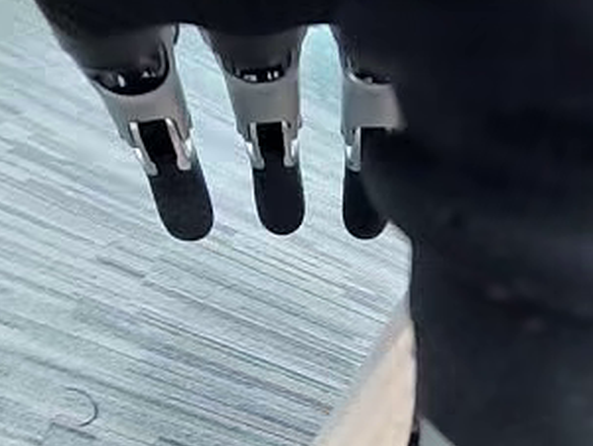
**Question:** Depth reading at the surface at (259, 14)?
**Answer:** Maybe 0.078 m.

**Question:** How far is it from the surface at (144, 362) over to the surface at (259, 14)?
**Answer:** roughly 1.066 m

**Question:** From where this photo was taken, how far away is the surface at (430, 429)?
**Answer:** The surface at (430, 429) sits about 0.066 m away.

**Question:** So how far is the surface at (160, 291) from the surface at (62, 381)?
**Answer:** approx 0.352 m

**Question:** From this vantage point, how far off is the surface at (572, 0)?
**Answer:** Somewhere near 0.047 m.

